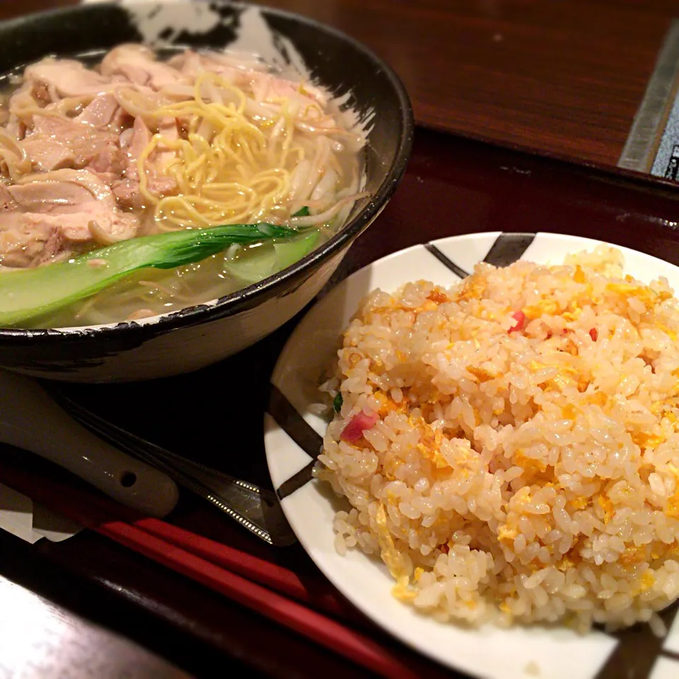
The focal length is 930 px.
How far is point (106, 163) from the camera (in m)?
0.459
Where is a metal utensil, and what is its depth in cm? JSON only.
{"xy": [196, 477], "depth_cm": 39.4}
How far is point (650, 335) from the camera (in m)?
0.399
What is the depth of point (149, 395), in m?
0.426
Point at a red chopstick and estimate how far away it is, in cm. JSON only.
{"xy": [252, 569], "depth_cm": 36.4}
